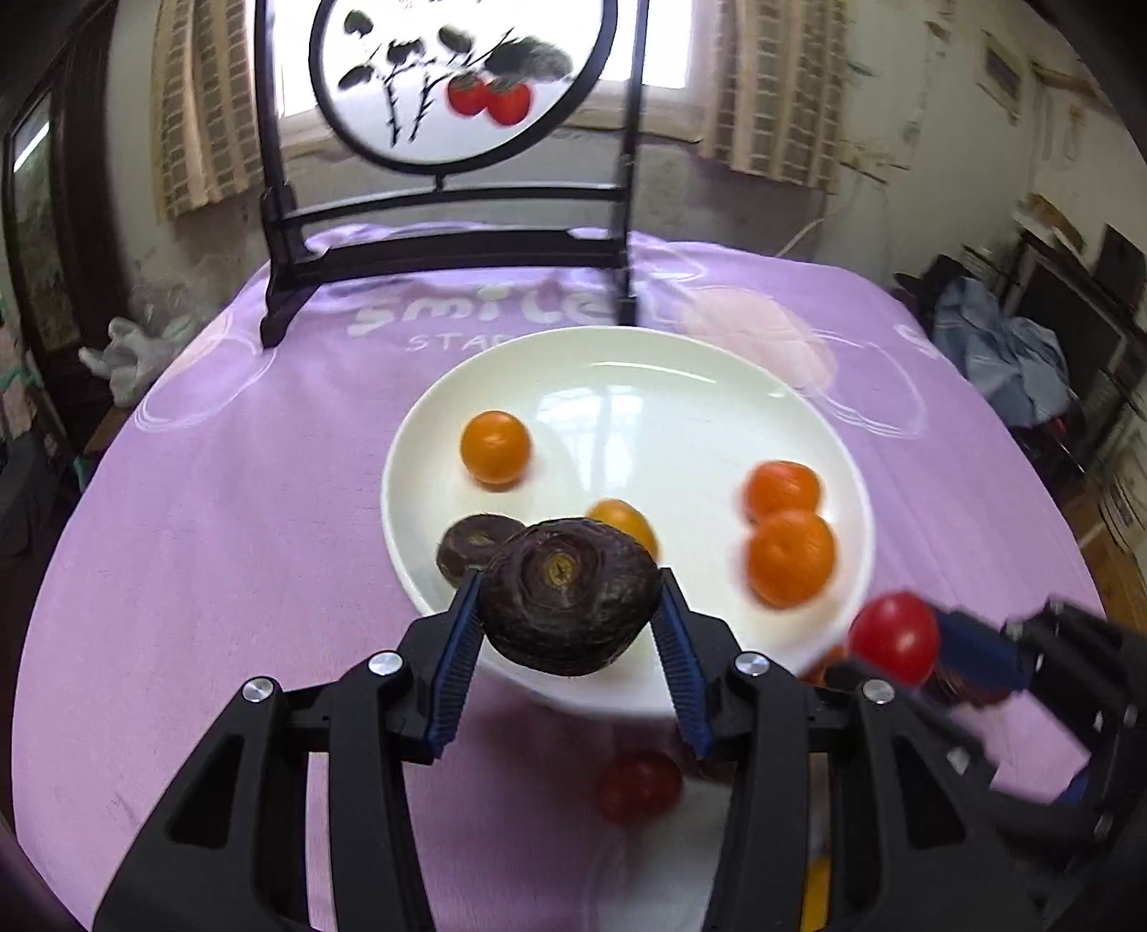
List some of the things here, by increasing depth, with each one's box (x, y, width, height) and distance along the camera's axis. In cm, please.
small orange fruit: [746, 510, 90, 99]; 16.8 cm
small orange fruit: [586, 499, 73, 62]; 18.3 cm
small orange fruit: [744, 460, 78, 63]; 20.2 cm
small orange fruit: [460, 411, 71, 77]; 21.5 cm
white plate: [381, 326, 494, 392]; 27.1 cm

